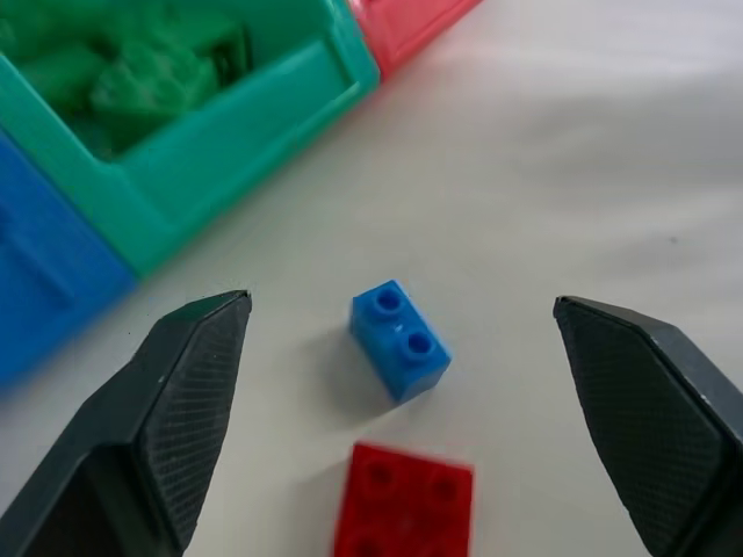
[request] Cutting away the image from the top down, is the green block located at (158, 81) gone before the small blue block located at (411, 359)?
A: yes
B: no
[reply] A
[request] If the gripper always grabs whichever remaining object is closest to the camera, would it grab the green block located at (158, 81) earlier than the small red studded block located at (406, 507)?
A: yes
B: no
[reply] B
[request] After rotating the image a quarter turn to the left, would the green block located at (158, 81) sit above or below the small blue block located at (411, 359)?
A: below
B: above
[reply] A
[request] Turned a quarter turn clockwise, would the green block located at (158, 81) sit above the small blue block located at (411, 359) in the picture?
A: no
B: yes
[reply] B
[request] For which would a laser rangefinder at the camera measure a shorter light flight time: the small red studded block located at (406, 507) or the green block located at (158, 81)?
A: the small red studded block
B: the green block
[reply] A
